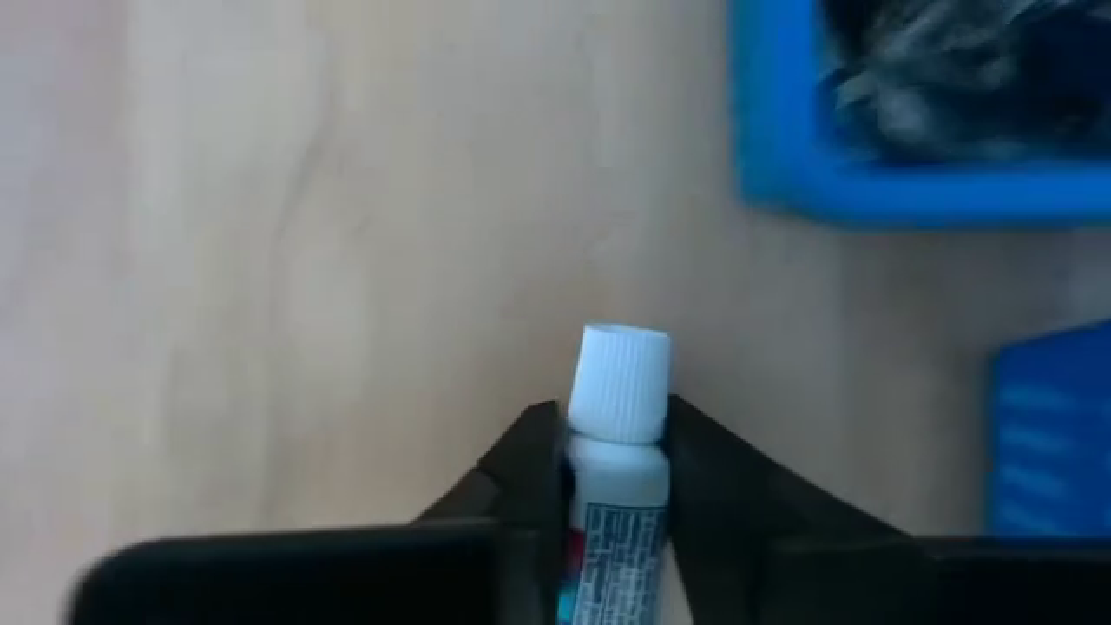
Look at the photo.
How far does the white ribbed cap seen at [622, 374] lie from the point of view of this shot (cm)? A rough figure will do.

9 centimeters.

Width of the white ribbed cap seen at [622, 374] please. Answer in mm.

15 millimeters.

